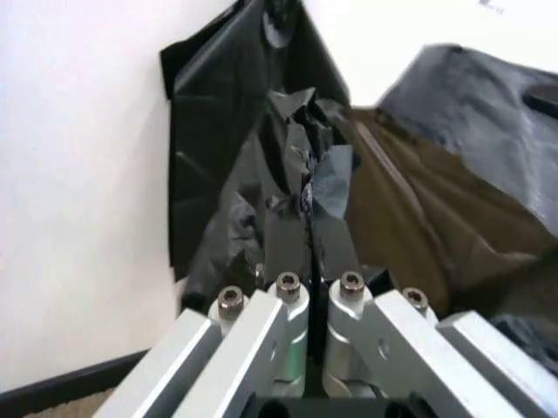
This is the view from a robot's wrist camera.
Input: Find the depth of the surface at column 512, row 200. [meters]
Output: 0.165m.
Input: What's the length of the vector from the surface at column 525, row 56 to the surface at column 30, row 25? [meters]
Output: 1.119m.
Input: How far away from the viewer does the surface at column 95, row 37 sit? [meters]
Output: 0.344m.
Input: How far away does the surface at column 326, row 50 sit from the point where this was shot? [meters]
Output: 0.476m.
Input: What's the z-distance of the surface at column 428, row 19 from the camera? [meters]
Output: 0.598m.
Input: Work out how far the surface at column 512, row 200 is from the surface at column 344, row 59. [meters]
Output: 0.424m.
